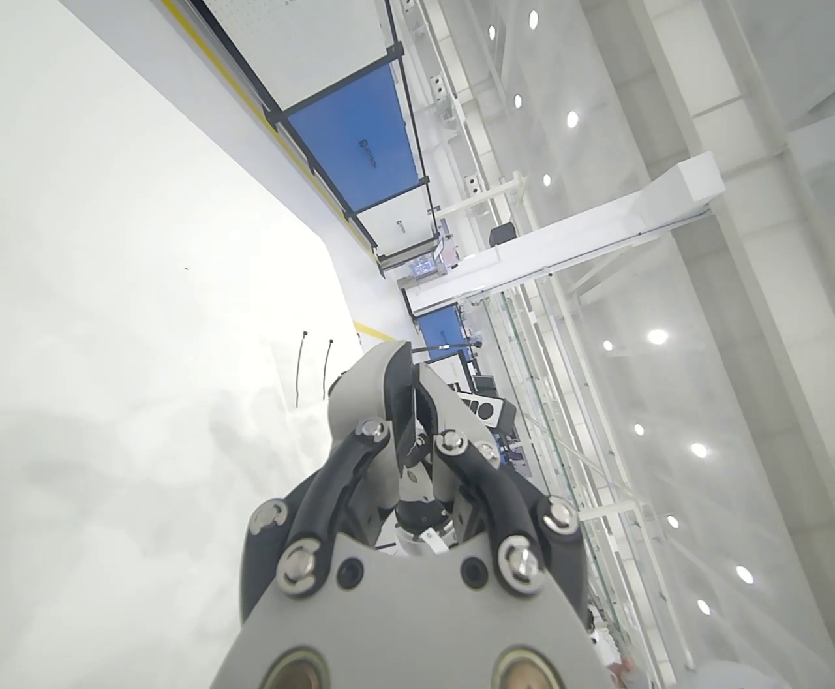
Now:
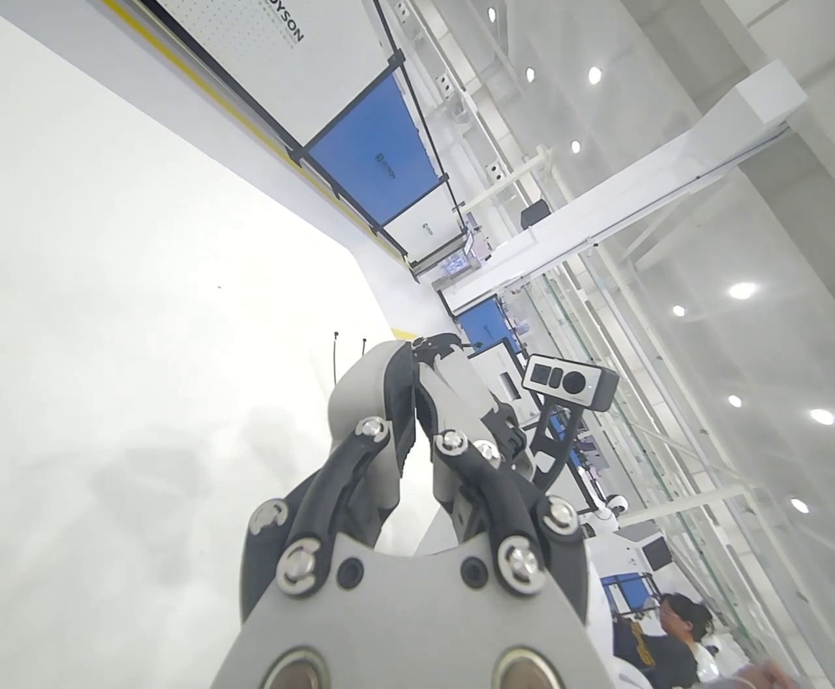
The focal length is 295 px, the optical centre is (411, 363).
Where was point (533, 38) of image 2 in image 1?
[527, 65]
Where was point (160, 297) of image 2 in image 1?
[124, 275]
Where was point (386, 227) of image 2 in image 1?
[359, 215]
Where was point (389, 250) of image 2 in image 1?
[359, 239]
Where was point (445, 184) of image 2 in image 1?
[424, 186]
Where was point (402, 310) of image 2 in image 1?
[364, 302]
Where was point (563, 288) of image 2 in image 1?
[517, 308]
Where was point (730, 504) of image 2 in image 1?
[623, 517]
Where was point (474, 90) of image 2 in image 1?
[465, 100]
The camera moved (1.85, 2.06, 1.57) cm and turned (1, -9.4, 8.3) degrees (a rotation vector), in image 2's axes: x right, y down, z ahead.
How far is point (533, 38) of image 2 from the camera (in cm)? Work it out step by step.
In image 1: (527, 65)
Lens distortion: too large to triangulate
Depth ≈ 342.5 cm
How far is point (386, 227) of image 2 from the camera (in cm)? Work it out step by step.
In image 1: (359, 215)
Lens distortion: small
Without the rotation = (359, 215) rotated by (-1, 9.4, -8.3) degrees = (388, 230)
Shift in y = 230 − 227 = 3 px, too small to triangulate
Depth ≈ 315.6 cm
